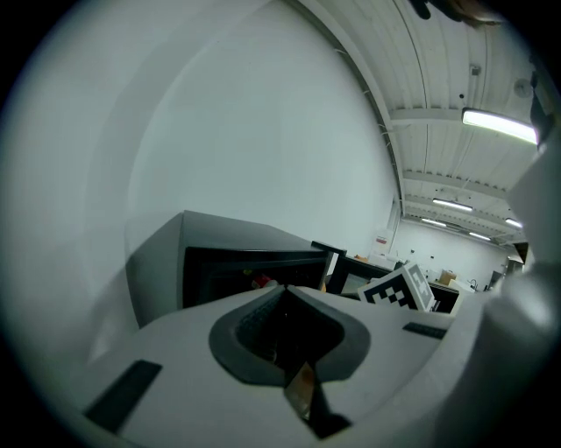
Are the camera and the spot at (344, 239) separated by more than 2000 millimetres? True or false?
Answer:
False
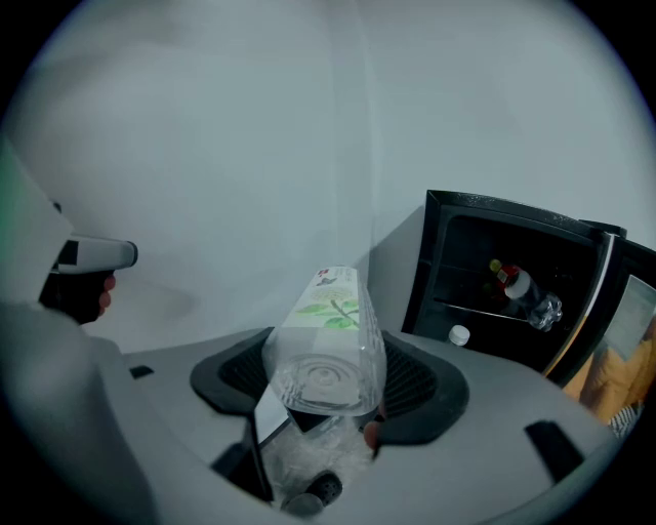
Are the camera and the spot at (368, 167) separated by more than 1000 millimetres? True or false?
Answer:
False
